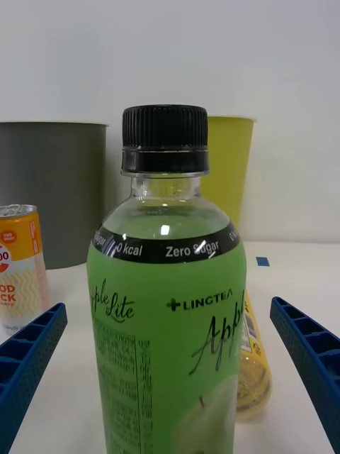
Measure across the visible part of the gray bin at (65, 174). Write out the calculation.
True span: about 22.6 cm
Edges: (50, 268), (53, 123)
Span in the image = sqrt((53 - 50)^2 + (268 - 123)^2) = 145 px
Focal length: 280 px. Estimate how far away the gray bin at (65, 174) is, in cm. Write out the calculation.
Depth = focal length * true span / span in the image = 280 * 22.6 / 145 = 43.6 cm
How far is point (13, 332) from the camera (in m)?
0.29
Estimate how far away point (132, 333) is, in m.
0.09
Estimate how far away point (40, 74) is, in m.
0.52
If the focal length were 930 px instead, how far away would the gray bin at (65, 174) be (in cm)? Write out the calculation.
Depth = focal length * true span / span in the image = 930 * 22.6 / 145 = 145.0 cm
